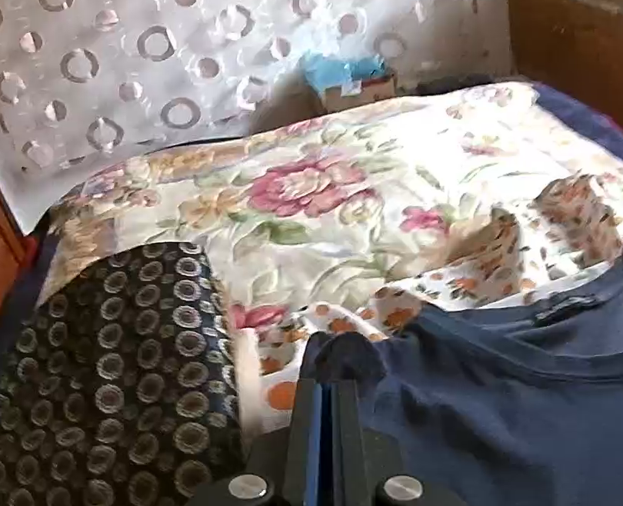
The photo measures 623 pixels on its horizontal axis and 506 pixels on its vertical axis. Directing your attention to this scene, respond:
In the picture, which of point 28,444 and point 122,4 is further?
point 122,4

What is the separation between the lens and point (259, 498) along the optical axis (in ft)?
0.23

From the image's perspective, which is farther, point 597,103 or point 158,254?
point 597,103

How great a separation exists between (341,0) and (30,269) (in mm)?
1423

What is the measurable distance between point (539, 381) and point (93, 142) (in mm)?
1828

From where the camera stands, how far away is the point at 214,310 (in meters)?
0.25

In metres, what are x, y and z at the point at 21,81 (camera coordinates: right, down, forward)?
(-1.108, -0.671, 1.491)

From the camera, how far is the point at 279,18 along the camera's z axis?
161.7cm

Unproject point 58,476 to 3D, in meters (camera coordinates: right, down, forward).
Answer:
(-0.115, 0.099, 0.176)

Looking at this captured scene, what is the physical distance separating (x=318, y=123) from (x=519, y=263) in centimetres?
75.1

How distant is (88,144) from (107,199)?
0.84 m

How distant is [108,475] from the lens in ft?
0.57

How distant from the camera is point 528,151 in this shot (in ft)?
3.03

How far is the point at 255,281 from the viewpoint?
0.76 m

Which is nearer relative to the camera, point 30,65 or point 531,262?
point 531,262

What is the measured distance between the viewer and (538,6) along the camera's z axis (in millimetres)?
1564

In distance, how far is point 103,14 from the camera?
1441 mm

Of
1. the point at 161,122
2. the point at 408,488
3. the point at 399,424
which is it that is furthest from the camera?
the point at 161,122

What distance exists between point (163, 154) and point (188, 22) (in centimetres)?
67.8

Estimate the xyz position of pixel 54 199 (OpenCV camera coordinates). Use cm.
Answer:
(-106.6, -23.4, 177.2)

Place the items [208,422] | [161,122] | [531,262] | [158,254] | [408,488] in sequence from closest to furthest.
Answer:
[408,488] → [208,422] → [158,254] → [531,262] → [161,122]

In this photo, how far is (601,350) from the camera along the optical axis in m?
0.24

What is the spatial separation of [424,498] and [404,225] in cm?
74.6
